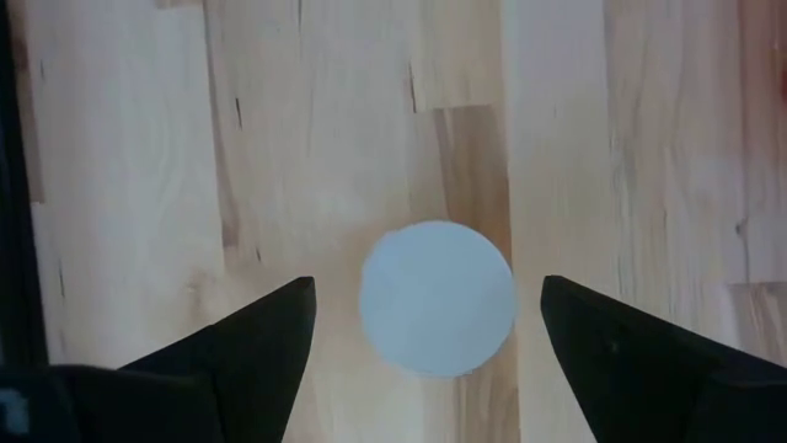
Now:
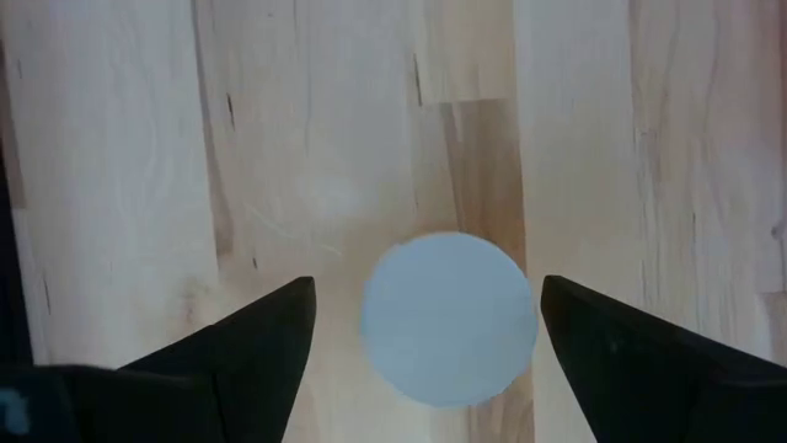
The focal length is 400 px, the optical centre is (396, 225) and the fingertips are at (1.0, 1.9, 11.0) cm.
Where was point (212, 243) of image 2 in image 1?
[219, 236]
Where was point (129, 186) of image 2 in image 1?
[142, 183]
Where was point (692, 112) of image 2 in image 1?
[663, 119]
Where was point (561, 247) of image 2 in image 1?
[545, 243]
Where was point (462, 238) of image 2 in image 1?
[451, 226]
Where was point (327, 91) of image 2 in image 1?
[329, 97]
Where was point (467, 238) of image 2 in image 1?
[456, 226]
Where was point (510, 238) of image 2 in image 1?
[498, 233]
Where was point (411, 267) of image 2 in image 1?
[404, 250]
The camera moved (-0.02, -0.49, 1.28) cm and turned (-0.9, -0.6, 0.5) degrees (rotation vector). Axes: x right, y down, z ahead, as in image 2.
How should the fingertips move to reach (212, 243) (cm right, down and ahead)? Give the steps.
In image 1: (219, 236)
Lens distortion: small
Without the rotation = (219, 236) rotated by (0.9, 0.6, -0.5) degrees = (224, 231)
Parallax in x = 224 − 212 = 12 px
Pixels from centre = 224 − 396 = -172 px
Depth = (focal length × move right − pixels from centre × move ahead) ÷ parallax = (400 × (-0.02) − (-172) × 1.28) ÷ 12 = (-8 − (-220.16)) ÷ 12 = 212.16 ÷ 12 = 17.7 cm
Right of the camera = (x − centre x) × depth ÷ focal length = (212 − 396) × 17.7 ÷ 400 = -8.1 cm
Down from the camera = (y − centre y) × depth ÷ focal length = (243 − 225) × 17.7 ÷ 400 = 0.8 cm
From the fingertips = (right, down, depth) − fingertips = (-8.1, 0.8, 17.7) − (1.0, 1.9, 11.0) = (-9.1, -1.1, 6.7) cm
Would closing now pinch that exact spot? no
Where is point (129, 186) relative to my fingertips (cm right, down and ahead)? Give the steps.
In image 1: (142, 183)
Lens distortion: small
Without the rotation = (142, 183) rotated by (0.9, 0.6, -0.5) degrees = (147, 179)
Parallax in x = 147 − 129 = 18 px
Pixels from centre = 147 − 396 = -249 px
Depth = (focal length × move right − pixels from centre × move ahead) ÷ parallax = (400 × (-0.02) − (-249) × 1.28) ÷ 18 = (-8 − (-318.72)) ÷ 18 = 310.72 ÷ 18 = 17.3 cm
Right of the camera ≈ -11.7 cm
Down from the camera ≈ -1.7 cm
From the fingertips = (right, down, depth) − fingertips = (-11.7, -1.7, 17.3) − (1.0, 1.9, 11.0) = (-12.7, -3.6, 6.3) cm
Would closing now pinch that exact spot? no
